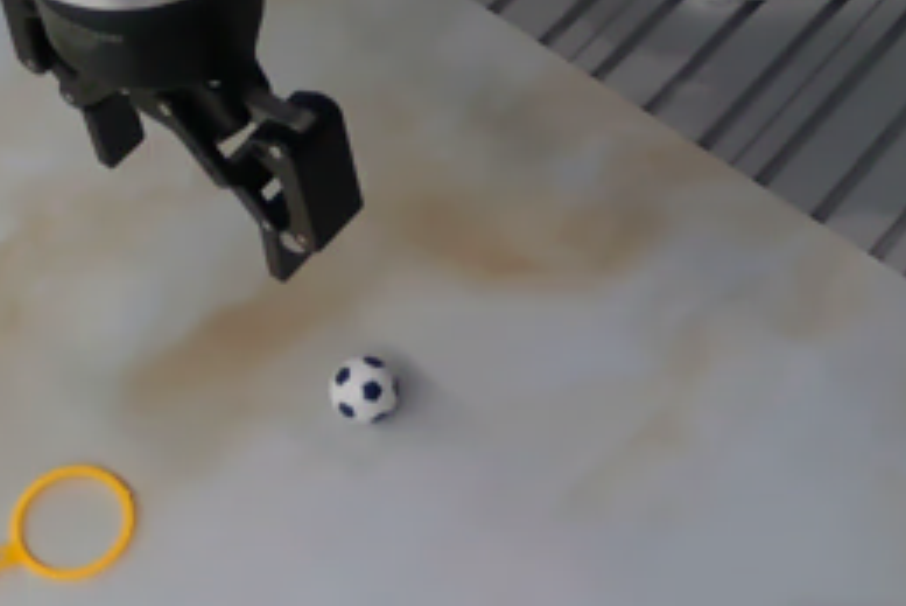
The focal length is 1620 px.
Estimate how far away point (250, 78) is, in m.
0.554
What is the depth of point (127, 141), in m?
0.658
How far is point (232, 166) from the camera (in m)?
0.574
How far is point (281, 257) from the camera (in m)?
0.616
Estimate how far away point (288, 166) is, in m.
0.546
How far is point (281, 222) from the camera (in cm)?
58.7
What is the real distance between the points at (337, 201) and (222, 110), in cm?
5.5
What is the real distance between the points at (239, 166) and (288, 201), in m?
0.025
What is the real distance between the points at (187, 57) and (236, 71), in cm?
2.4
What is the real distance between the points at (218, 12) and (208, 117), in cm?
5.2
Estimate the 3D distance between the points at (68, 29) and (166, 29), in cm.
3.4
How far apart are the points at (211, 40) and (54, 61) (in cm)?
12.6
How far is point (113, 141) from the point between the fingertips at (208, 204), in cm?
4.6
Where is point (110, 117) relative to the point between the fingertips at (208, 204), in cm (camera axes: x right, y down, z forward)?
-3.7, -3.4, -0.9
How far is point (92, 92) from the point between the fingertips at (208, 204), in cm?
7.2
